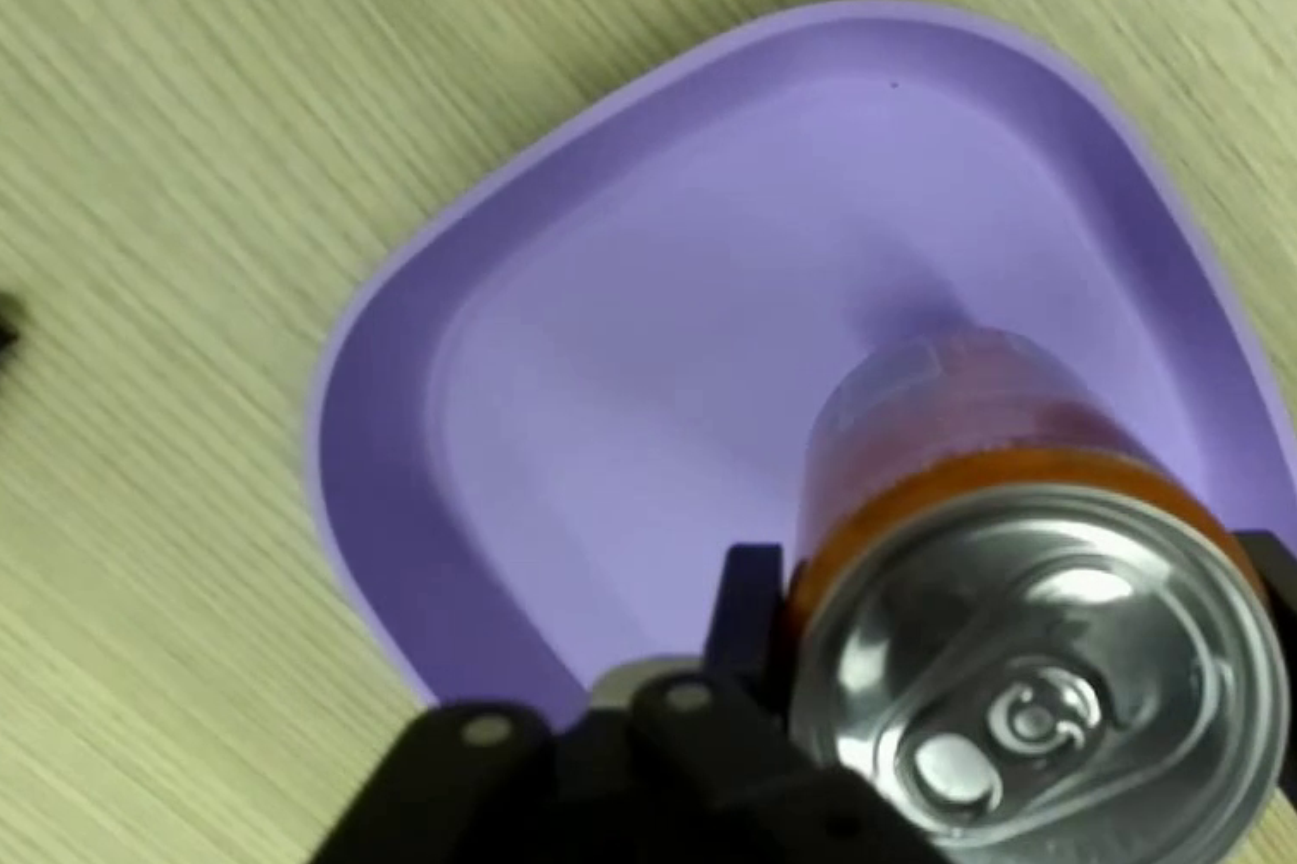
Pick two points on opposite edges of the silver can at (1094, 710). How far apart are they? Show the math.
Actual span ≈ 5.3 cm
Edges: (876, 543), (1247, 828)
Span in the image = sqrt((1247 - 876)^2 + (828 - 543)^2) = 468 px
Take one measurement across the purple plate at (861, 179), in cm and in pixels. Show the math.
Actual span ≈ 17.7 cm
Edges: (309, 444), (1208, 253)
Span in the image = sqrt((1208 - 309)^2 + (444 - 253)^2) = 919 px
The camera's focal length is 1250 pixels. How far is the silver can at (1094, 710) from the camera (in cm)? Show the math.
Distance from the camera = focal length * actual span / span in the image = 1250 * 5.3 / 468 = 14.2 cm
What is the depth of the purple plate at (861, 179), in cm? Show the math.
Distance from the camera = focal length * actual span / span in the image = 1250 * 17.7 / 919 = 24.1 cm
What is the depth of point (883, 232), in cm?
25.7
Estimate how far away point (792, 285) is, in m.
0.262
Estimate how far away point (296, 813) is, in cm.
32.3
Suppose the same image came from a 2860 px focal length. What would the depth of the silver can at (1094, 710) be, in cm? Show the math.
Distance from the camera = focal length * actual span / span in the image = 2860 * 5.3 / 468 = 32.4 cm
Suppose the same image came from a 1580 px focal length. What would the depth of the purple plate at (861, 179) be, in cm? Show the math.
Distance from the camera = focal length * actual span / span in the image = 1580 * 17.7 / 919 = 30.4 cm
